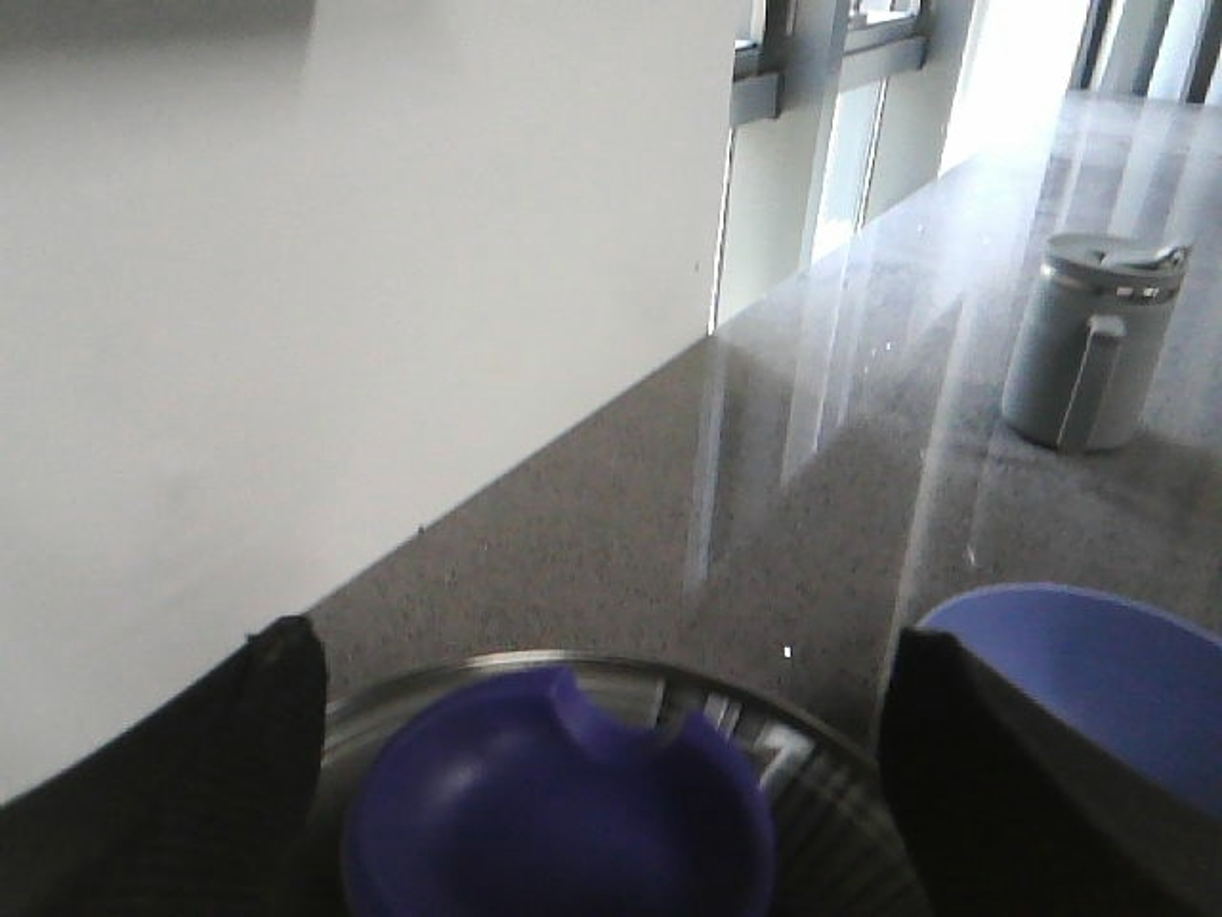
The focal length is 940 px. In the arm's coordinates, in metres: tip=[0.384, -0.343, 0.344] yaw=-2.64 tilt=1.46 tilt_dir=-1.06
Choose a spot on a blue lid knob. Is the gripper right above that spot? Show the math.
Blue lid knob: pixel (552, 803)
Going straight down, the gripper lands: below the image
Gap right in the image ≈ -0.010 m
Gap up in the image ≈ 0.046 m
Image right, in the arm's axes = (cos(yaw), sin(yaw)) = (cos(-2.64), sin(-2.64)) = (-0.877, -0.481)
Image up, in the arm's axes = (-sin(yaw), cos(yaw)) = (0.481, -0.877)
Move = gap right × image right + gap up × image up = -0.010 × (-0.877, -0.481) + 0.046 × (0.481, -0.877) = (0.031, -0.036) m
Target = tip + move = (0.384, -0.343) + (0.031, -0.036) = (0.415, -0.379) m
Length of the move = √(0.031² + (-0.036)²) = 0.048 m
Lined up (within 0.02 m)? 0.048 ≥ 0.02, so no
